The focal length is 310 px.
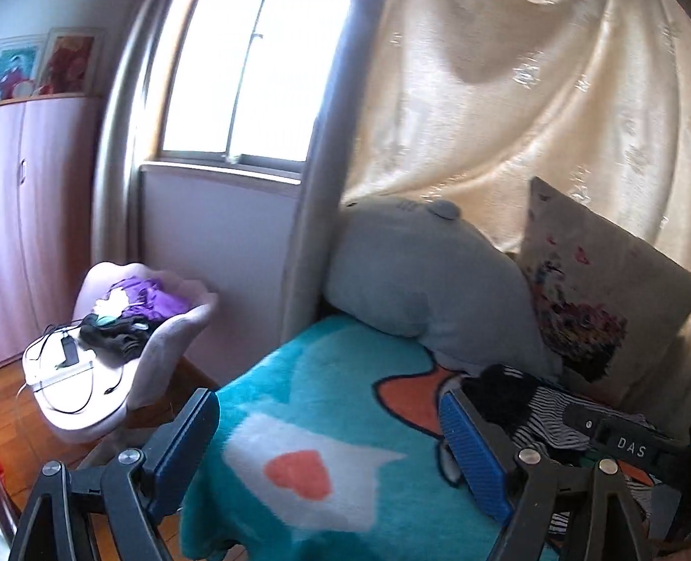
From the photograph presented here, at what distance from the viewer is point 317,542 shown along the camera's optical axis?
18.9cm

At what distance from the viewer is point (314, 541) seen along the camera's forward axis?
0.189 metres

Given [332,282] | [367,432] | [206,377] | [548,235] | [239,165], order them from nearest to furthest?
[367,432]
[548,235]
[332,282]
[239,165]
[206,377]

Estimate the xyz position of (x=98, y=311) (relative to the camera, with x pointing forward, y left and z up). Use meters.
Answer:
(0.661, 0.694, -0.073)

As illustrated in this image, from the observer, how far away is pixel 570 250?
0.362m

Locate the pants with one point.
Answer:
[533, 411]

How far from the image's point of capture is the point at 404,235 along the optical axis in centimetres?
45.6

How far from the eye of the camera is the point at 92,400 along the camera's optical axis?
482mm

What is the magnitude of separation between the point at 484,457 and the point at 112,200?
1396mm

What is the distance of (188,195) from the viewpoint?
0.928m

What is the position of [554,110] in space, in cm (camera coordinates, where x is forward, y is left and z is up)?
(41.9, -40.0, 33.3)

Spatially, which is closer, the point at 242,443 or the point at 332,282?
the point at 242,443

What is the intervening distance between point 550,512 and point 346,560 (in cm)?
23.1

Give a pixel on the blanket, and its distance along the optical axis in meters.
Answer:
(322, 411), 0.302 meters

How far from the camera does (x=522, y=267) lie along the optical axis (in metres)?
0.453

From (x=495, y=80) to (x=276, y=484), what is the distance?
0.545m

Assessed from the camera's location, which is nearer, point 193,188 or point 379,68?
point 379,68

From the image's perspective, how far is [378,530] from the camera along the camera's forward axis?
0.189m

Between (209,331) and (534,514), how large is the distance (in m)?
1.142
